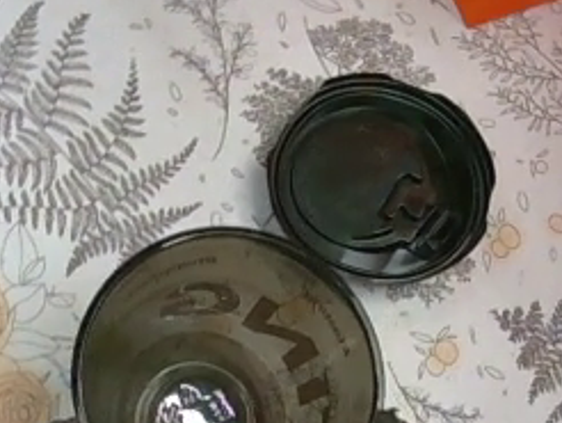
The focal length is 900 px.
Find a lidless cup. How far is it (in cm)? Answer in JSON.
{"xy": [225, 382], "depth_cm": 34.4}
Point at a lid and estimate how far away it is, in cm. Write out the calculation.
Location: (382, 172)
Edges: (279, 140), (484, 217)
Size in the image = √((484 - 279)² + (217 - 140)²) = 219 px
Actual size ≈ 8.8 cm
Depth = focal length · actual size / size in the image = 900 · 8.8 / 219 = 36.2 cm
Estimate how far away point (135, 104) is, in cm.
37.1
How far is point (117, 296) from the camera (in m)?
0.258
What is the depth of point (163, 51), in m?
0.378
